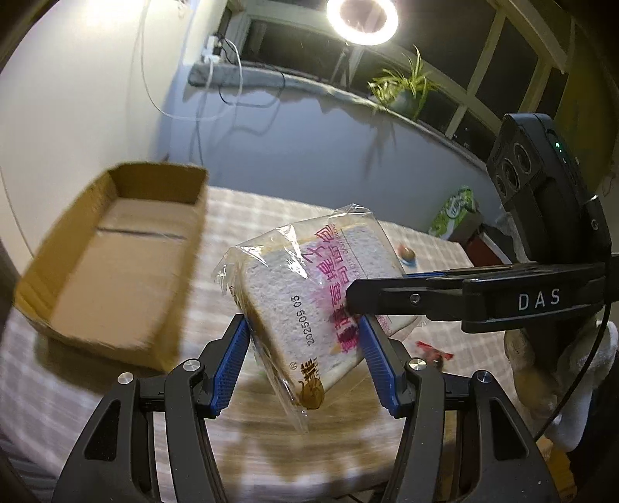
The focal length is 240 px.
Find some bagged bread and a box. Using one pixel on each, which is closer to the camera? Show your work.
Bagged bread: at (310, 294), depth ≈ 11.4 cm
Box: at (112, 255), depth ≈ 21.7 cm
Comparison: 11.4 < 21.7
Answer: bagged bread
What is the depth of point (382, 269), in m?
0.148
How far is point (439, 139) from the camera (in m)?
0.723
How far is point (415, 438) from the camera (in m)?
0.042
